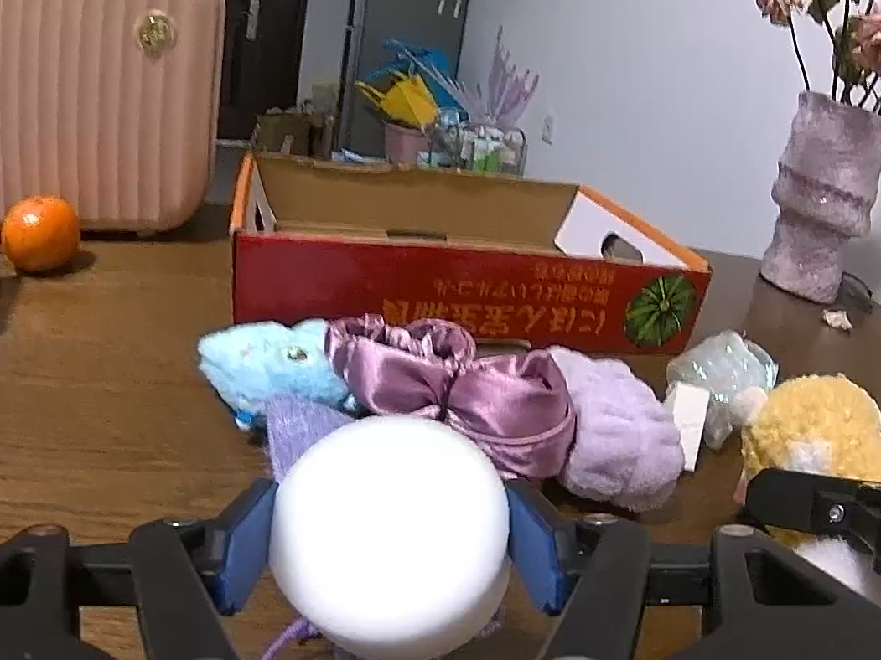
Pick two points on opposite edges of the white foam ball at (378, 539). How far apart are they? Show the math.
Physical span ≈ 4.9 cm
Opposite edges: (270, 539), (508, 539)
Span in the image = 508 - 270 = 238 px
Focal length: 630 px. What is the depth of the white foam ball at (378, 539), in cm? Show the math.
Depth = focal length · physical span / span in the image = 630 · 4.9 / 238 = 13.0 cm
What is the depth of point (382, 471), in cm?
12.9
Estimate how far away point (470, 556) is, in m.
0.119
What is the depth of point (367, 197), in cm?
56.0
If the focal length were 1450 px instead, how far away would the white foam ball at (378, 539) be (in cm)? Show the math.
Depth = focal length · physical span / span in the image = 1450 · 4.9 / 238 = 29.9 cm
